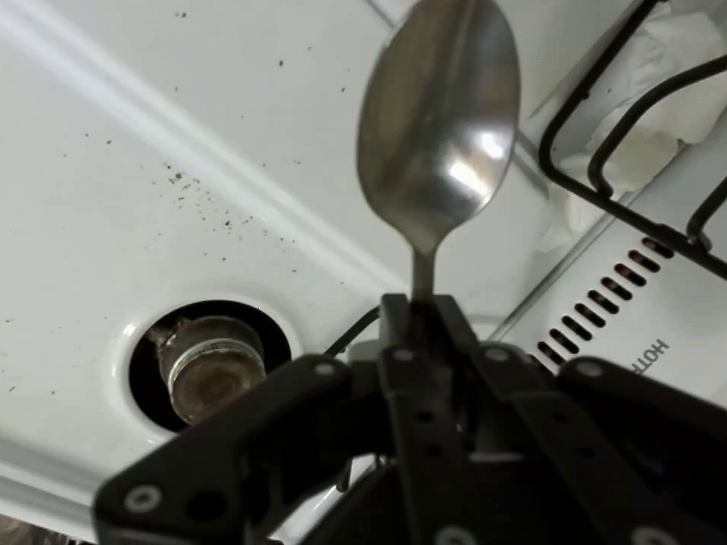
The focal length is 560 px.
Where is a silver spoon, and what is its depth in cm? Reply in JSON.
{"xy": [440, 110], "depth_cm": 14.9}
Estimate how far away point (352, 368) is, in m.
0.13
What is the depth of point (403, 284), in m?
0.34
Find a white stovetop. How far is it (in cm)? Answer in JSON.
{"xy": [79, 97], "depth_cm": 27.1}
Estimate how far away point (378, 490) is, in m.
0.09
